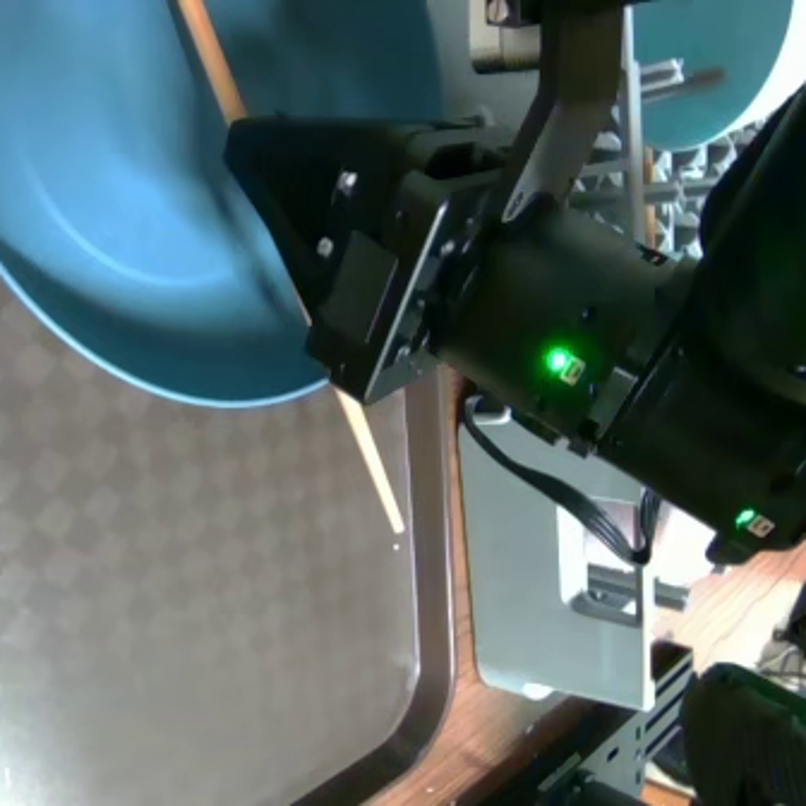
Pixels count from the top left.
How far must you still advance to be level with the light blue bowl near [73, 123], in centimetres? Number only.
20.8
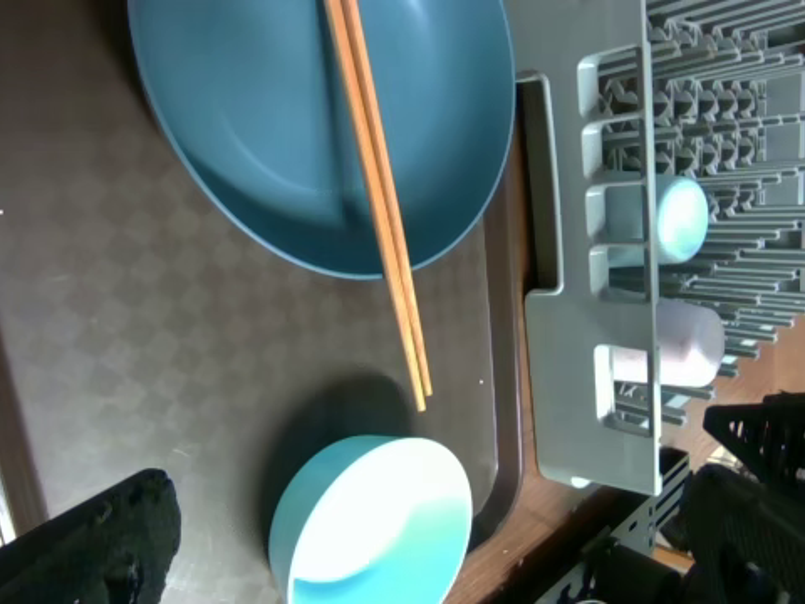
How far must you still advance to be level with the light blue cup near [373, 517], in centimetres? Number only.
17.0
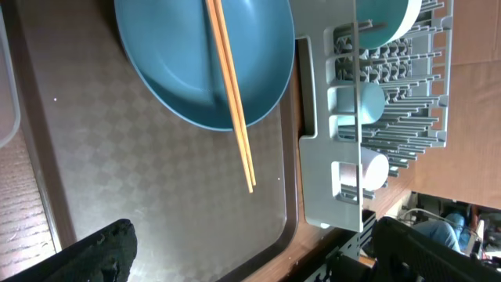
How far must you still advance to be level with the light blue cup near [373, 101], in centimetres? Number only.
27.3
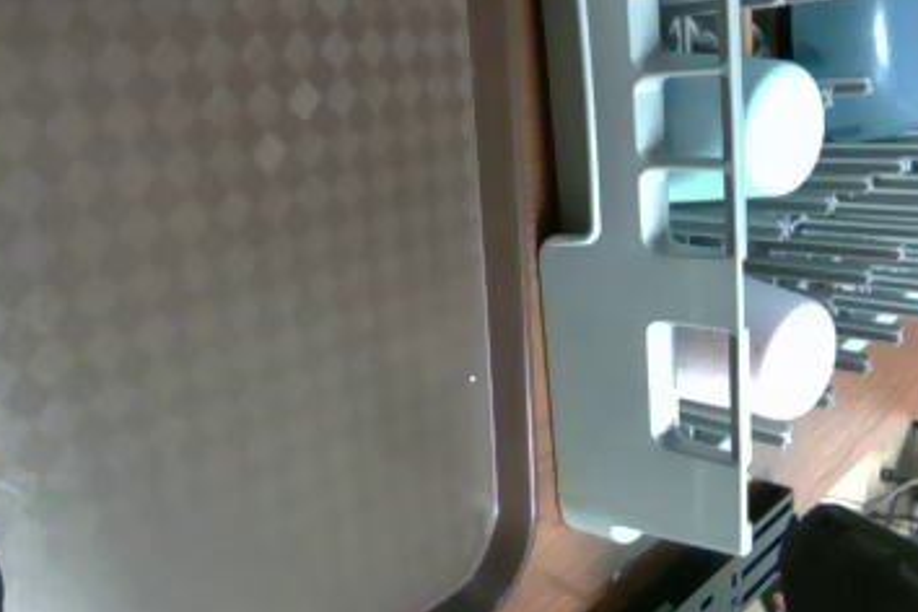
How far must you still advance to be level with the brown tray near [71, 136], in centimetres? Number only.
17.5
